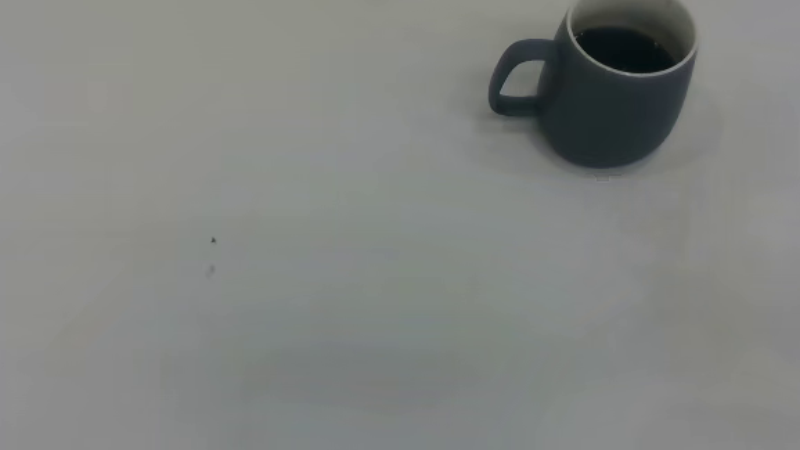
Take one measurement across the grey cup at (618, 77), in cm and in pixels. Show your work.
Physical size ≈ 9.8 cm
Opposite edges: (555, 35), (677, 117)
Apparent size = √((677 - 555)² + (117 - 35)²) = 147 px
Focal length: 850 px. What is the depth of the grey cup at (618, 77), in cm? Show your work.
Depth = focal length · physical size / apparent size = 850 · 9.8 / 147 = 56.7 cm
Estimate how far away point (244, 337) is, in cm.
53.3
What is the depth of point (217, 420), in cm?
50.9
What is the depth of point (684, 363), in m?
0.53
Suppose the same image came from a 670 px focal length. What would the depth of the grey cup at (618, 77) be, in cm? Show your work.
Depth = focal length · physical size / apparent size = 670 · 9.8 / 147 = 44.7 cm
